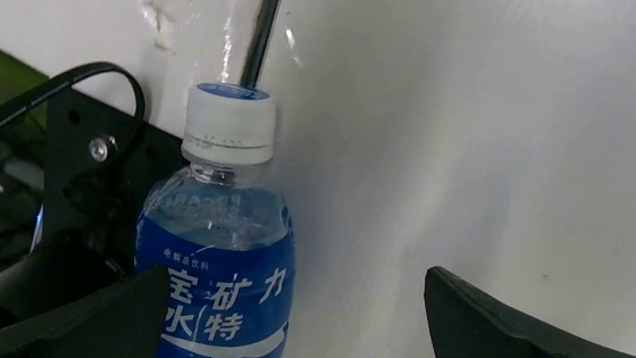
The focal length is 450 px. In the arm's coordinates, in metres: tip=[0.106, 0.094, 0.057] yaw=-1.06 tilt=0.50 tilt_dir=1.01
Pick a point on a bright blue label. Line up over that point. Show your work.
Bright blue label: at (229, 302)
Going straight down, the gripper lands at: (328, 215)
Offset right in the image: about -0.019 m
Offset up in the image: about -0.008 m
Image right, in the arm's axes = (cos(yaw), sin(yaw)) = (cos(-1.06), sin(-1.06)) = (0.489, -0.872)
Image up, in the arm's axes = (-sin(yaw), cos(yaw)) = (0.872, 0.489)
Move = offset right * image right + offset up * image up = -0.019 * (0.489, -0.872) + (-0.008) * (0.872, 0.489) = (-0.016, 0.013) m
New position = tip + move = (0.106, 0.094) + (-0.016, 0.013) = (0.090, 0.107) m
Length of the move = sqrt((-0.016)^2 + 0.013^2) = 0.021 m
Lined up to begin with (within 0.02 m)? 0.021 >= 0.02, so no
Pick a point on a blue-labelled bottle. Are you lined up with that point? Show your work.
Blue-labelled bottle: at (215, 223)
Going straight down, the gripper lands at: (328, 215)
Offset right in the image: about -0.025 m
Offset up in the image: about 0.017 m
Image right, in the arm's axes = (cos(yaw), sin(yaw)) = (cos(-1.06), sin(-1.06)) = (0.489, -0.872)
Image up, in the arm's axes = (-sin(yaw), cos(yaw)) = (0.872, 0.489)
Move = offset right * image right + offset up * image up = -0.025 * (0.489, -0.872) + 0.017 * (0.872, 0.489) = (0.003, 0.030) m
New position = tip + move = (0.106, 0.094) + (0.003, 0.030) = (0.109, 0.124) m
Length of the move = sqrt(0.003^2 + 0.030^2) = 0.030 m
Lined up (within 0.02 m)? 0.030 >= 0.02, so no
